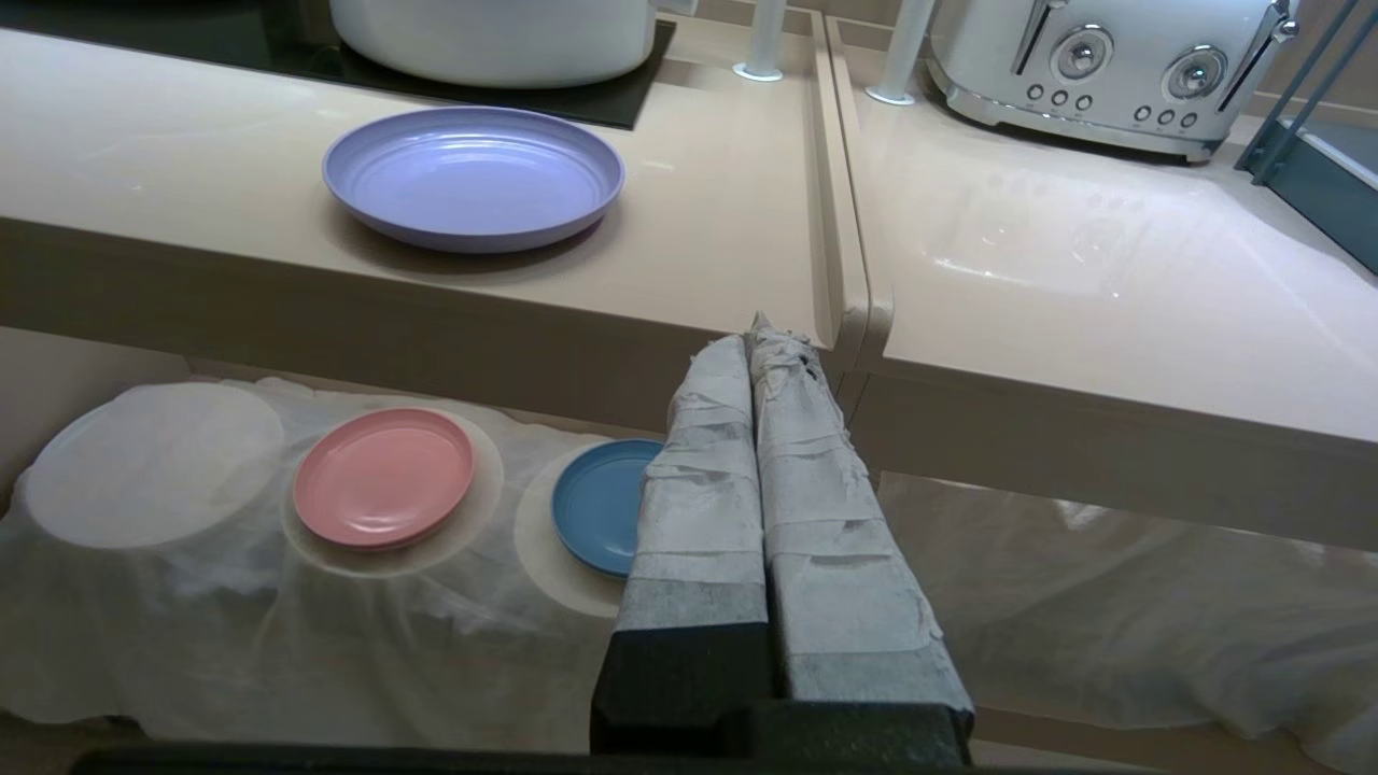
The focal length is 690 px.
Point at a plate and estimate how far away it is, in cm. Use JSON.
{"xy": [474, 174], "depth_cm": 50.9}
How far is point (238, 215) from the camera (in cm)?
43.8
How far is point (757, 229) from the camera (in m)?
0.511
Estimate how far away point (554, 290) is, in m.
0.422
